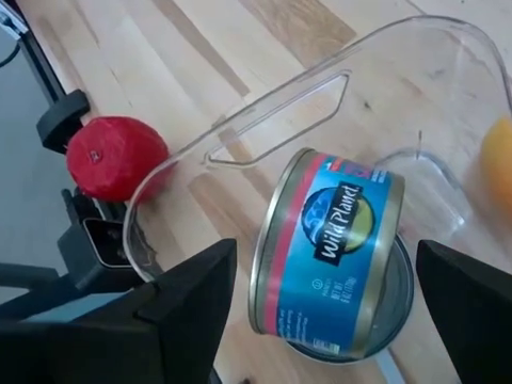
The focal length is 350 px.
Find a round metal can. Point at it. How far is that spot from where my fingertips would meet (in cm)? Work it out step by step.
Where the fingertips would meet: pixel (328, 252), depth ~ 10.9 cm
Round metal can: pixel (329, 229), depth ~ 11.1 cm
Ahead = object depth - fingertip depth = 11.1 - 10.9 = 0.2 cm
Right of the fingertips ~ 0.0 cm
Down from the fingertips ~ -0.7 cm
Total distance = sqrt(ahead**2 + right**2 + down**2) = sqrt(0.2**2 + 0.0**2 + (-0.7)**2) = 0.7 cm
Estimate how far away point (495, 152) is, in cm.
18.1
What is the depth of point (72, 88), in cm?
34.6
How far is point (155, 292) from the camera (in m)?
0.070
